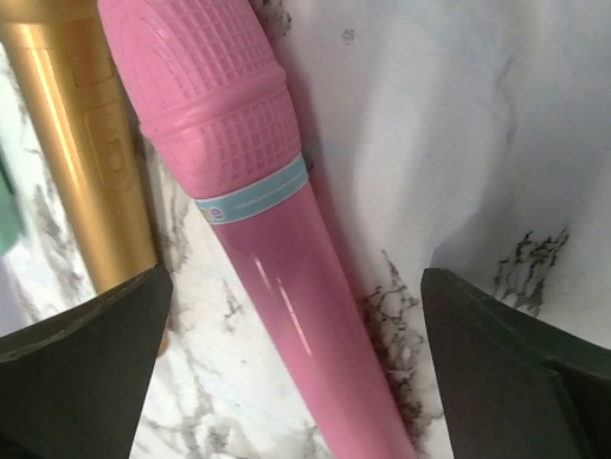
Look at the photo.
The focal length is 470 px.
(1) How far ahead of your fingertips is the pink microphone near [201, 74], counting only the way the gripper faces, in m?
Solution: 0.024 m
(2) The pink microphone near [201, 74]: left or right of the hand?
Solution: Left
